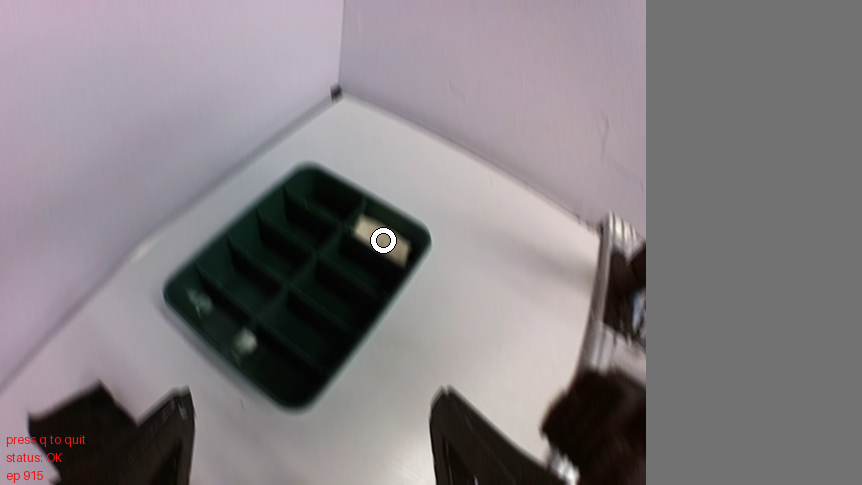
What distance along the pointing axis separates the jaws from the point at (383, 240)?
15.2 inches
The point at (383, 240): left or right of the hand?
Right
